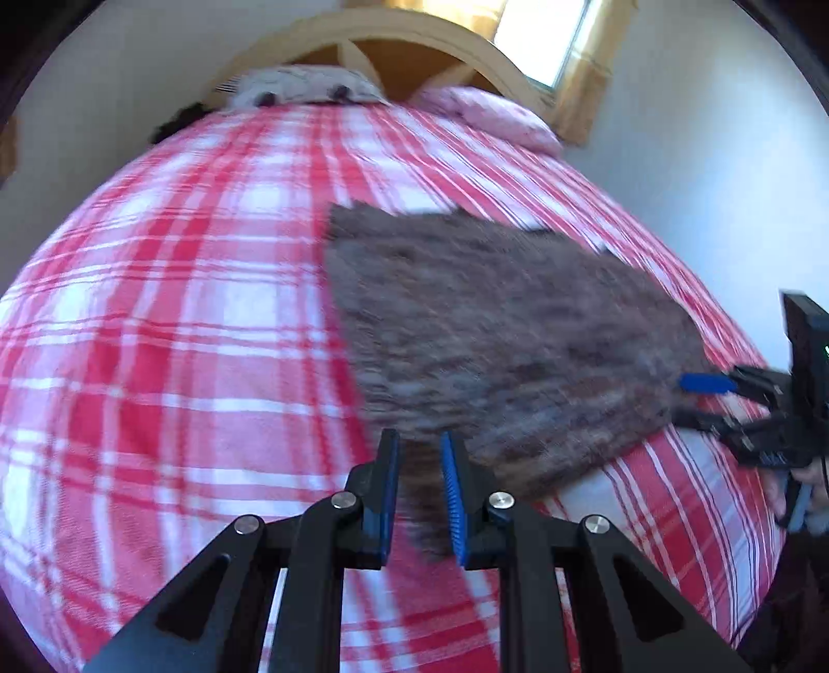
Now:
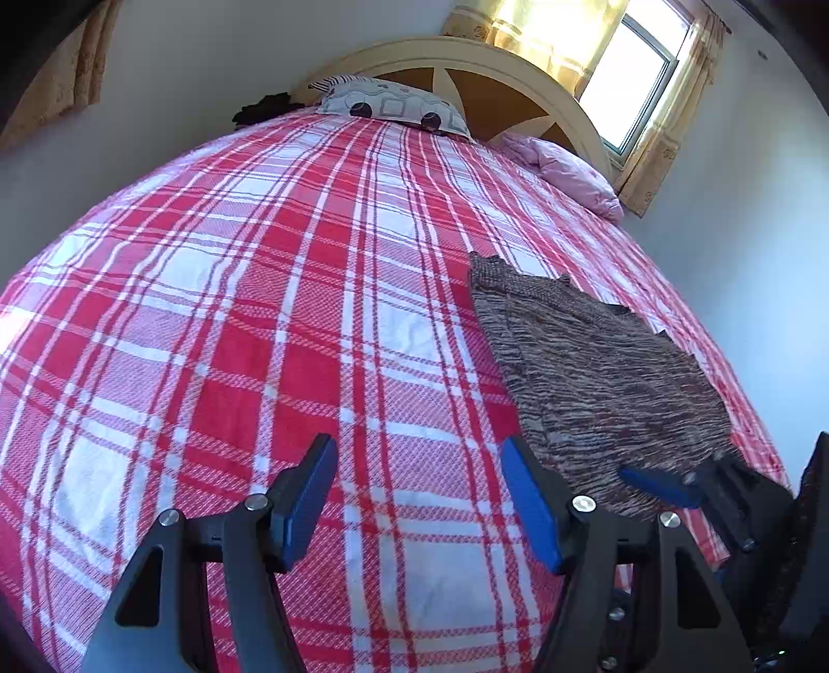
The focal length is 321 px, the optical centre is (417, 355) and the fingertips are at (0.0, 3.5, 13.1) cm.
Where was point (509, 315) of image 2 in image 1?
[360, 258]
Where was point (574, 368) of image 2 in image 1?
[453, 301]
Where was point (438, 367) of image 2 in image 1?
[277, 333]
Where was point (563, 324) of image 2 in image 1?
[447, 256]
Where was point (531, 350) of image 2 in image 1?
[385, 290]
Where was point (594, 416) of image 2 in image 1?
[476, 354]
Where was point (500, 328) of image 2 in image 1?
[343, 274]
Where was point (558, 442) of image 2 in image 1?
[410, 394]
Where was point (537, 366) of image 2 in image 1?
[390, 308]
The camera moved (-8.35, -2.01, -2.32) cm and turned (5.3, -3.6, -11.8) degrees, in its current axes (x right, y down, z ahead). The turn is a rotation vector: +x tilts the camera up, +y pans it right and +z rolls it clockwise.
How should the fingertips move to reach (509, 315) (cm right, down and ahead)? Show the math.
Match in image 1: (360, 258)
Lens distortion: small
With the camera's turn undone = (360, 258) rotated by (-5.3, 3.6, 11.8) degrees = (399, 283)
Disparity in x = 399 - 509 = -110 px
Pixels from centre = 399 - 417 = -18 px
Depth = (focal length * move right - pixels from centre * move ahead) / disparity = (321 * (-8.35) - (-18) * (-2.32)) / (-110) = (-2680.35 - 41.76) / (-110) = -2722.11 / (-110) = 24.7 cm
Right of the camera ≈ 7.3 cm
Down from the camera ≈ -3.2 cm
From the fingertips = (right, down, depth) - fingertips = (7.3, -3.2, 24.7) - (0.0, 3.5, 13.1) = (7.3, -6.7, 11.6) cm
Between the fingers? no
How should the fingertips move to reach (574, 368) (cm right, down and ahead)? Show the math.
Match in image 1: (453, 301)
Lens distortion: too large to triangulate
Estimated depth ≈ 23.9 cm
Right of the camera ≈ 12.8 cm
Down from the camera ≈ 1.0 cm
From the fingertips = (right, down, depth) - fingertips = (12.8, 1.0, 23.9) - (0.0, 3.5, 13.1) = (12.8, -2.5, 10.8) cm
Between the fingers? no
